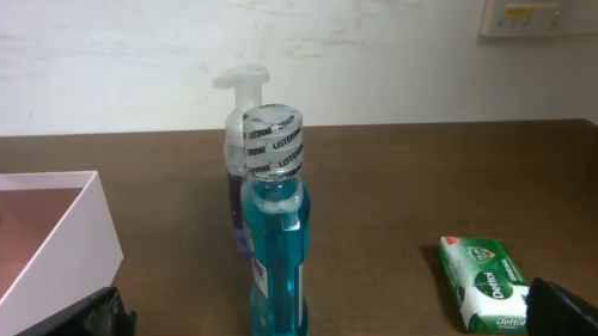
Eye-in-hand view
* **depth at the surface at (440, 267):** 35 cm
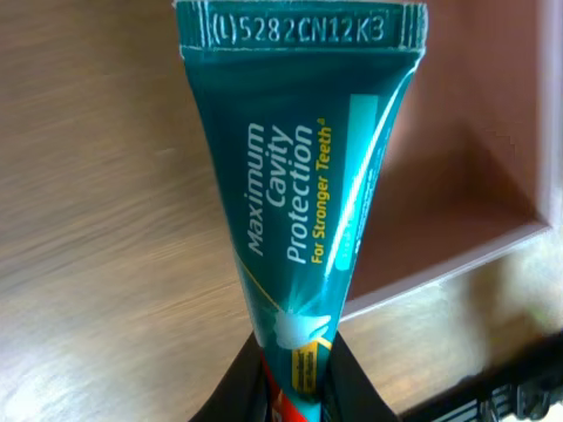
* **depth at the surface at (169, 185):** 28 cm
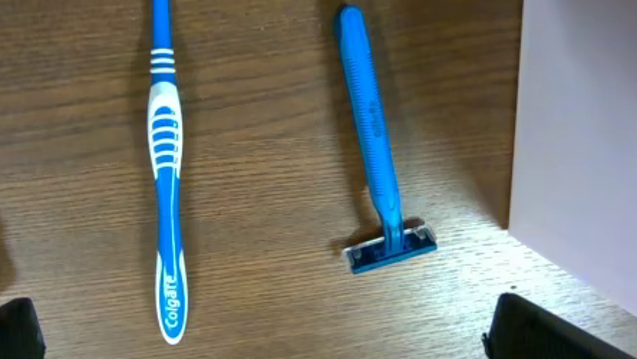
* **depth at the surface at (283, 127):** 20 cm
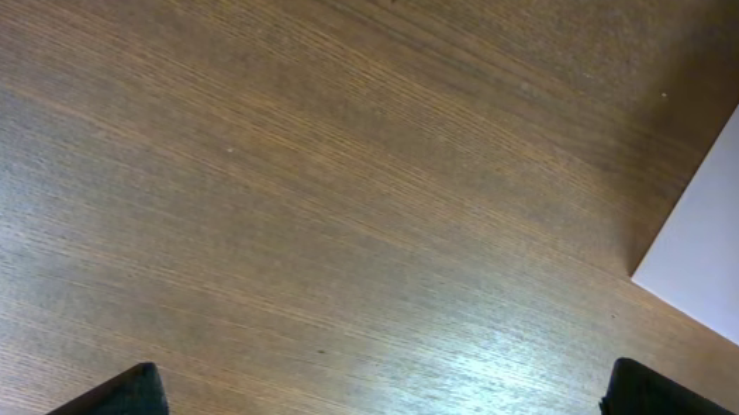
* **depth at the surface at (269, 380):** 30 cm
